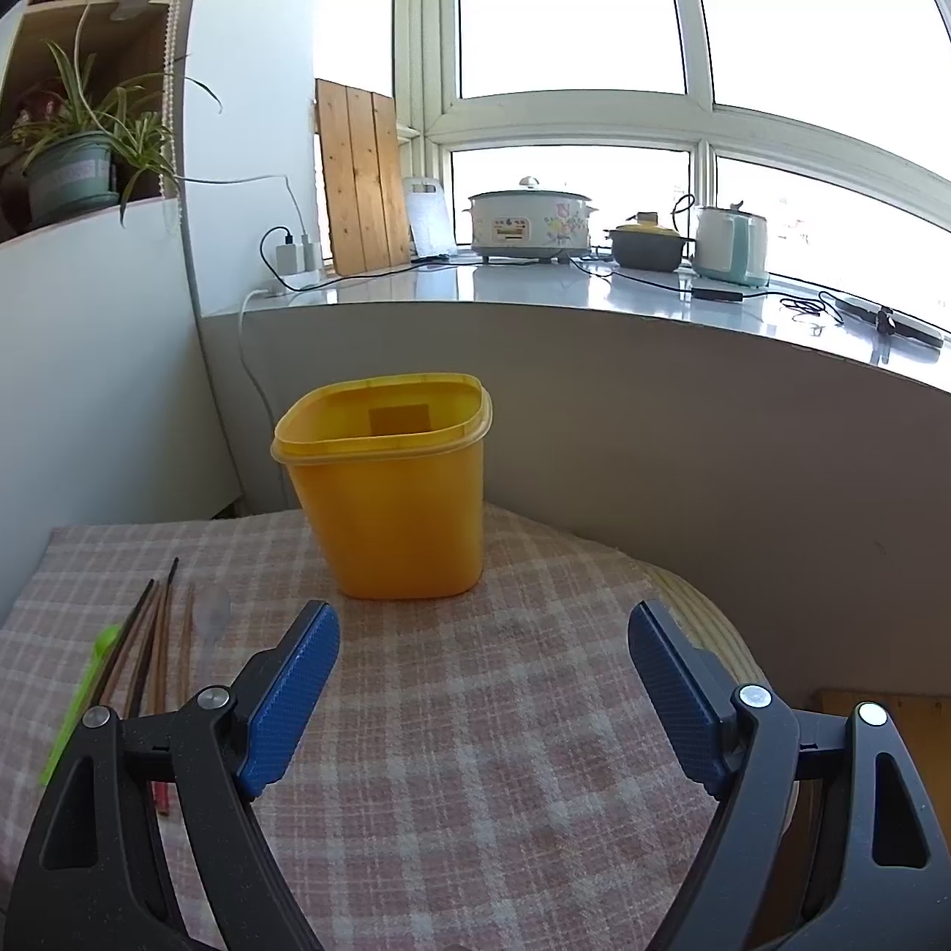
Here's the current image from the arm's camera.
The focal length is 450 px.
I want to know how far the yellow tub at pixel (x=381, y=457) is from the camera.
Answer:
~24.7 centimeters
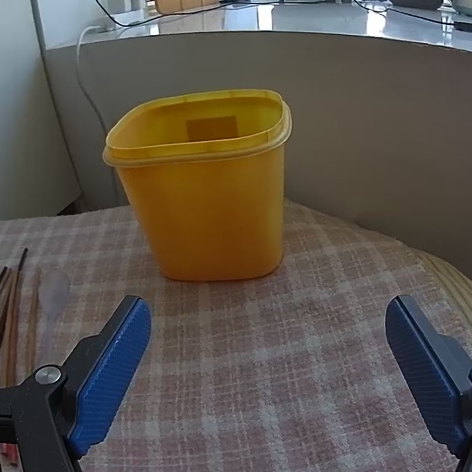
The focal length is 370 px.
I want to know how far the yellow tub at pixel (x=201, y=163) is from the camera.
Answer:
~24.0 centimeters
